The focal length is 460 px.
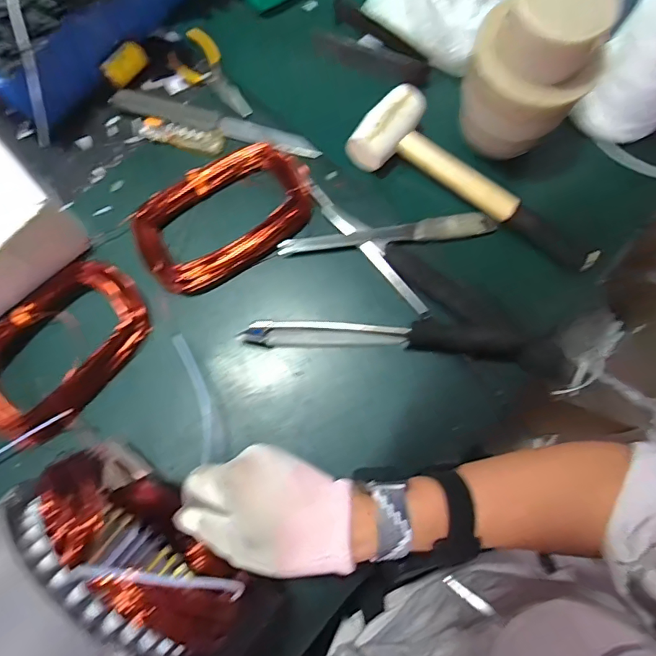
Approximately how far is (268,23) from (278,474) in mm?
531

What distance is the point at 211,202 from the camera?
48.9 centimetres

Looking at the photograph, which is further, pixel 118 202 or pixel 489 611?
pixel 118 202

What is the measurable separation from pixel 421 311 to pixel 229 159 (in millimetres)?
248

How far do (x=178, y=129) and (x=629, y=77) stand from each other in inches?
17.82

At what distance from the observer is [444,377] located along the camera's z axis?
1.413 feet

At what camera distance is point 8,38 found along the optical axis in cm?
42.7

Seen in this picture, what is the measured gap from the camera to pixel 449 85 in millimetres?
518

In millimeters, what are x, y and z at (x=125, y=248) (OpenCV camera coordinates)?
(-207, -81, 475)

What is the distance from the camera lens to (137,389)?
44.9 cm

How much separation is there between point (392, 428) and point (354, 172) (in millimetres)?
268

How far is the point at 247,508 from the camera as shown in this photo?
298 mm

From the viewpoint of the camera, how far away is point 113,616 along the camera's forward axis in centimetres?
22.5

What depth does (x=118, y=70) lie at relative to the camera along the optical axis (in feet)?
1.683

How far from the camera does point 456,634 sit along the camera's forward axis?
34.0 centimetres

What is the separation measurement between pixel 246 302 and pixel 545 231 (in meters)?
0.303

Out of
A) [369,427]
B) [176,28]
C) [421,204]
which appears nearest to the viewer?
[369,427]

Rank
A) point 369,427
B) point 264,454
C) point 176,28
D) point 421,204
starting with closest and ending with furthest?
1. point 264,454
2. point 369,427
3. point 421,204
4. point 176,28

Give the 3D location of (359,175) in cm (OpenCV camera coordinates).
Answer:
(3.3, -16.2, 49.2)

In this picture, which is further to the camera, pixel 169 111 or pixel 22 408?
pixel 169 111

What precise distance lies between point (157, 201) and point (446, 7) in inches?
14.37

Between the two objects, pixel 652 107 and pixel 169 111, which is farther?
pixel 169 111

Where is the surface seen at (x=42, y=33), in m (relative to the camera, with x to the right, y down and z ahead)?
(-0.267, -0.276, 0.435)
